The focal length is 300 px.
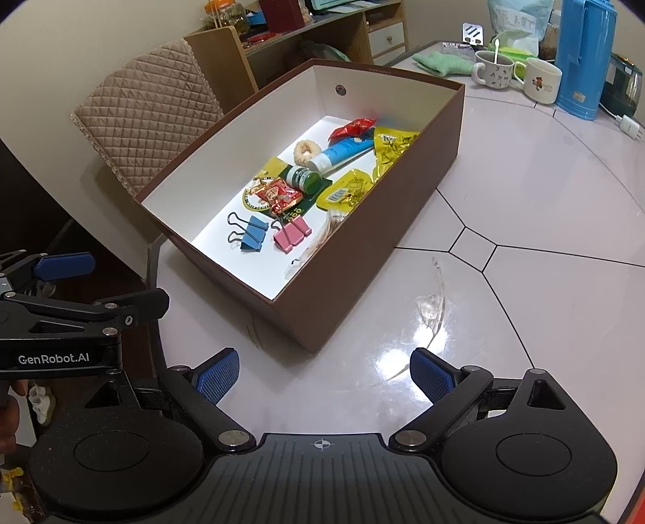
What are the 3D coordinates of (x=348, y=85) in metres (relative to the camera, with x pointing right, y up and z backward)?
(0.039, 0.294, -0.388)

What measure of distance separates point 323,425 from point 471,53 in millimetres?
838

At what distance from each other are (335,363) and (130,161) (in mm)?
861

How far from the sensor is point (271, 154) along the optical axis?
1.402 feet

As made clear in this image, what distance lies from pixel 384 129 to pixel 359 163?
0.221 feet

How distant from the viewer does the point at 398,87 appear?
0.341m

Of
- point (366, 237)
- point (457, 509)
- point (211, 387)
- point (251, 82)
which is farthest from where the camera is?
point (251, 82)

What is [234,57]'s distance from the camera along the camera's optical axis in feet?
2.230

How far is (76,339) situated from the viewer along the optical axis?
0.080m

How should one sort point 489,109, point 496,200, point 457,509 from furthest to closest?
1. point 489,109
2. point 496,200
3. point 457,509

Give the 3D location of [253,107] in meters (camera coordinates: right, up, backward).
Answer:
(-0.094, 0.232, -0.354)

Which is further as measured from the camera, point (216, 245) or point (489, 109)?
point (489, 109)

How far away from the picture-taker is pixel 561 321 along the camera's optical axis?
24.4 centimetres

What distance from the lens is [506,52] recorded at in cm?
42.4

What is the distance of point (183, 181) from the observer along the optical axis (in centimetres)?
33.2

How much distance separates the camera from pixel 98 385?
0.068 m

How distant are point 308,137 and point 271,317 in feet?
1.105

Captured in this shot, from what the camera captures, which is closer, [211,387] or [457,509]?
[457,509]

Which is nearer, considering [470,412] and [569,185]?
[470,412]

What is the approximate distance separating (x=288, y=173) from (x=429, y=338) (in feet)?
0.947

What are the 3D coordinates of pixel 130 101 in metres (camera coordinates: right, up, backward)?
(-0.564, 0.519, -0.633)

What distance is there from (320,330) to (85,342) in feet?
0.652

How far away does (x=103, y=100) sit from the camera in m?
0.567
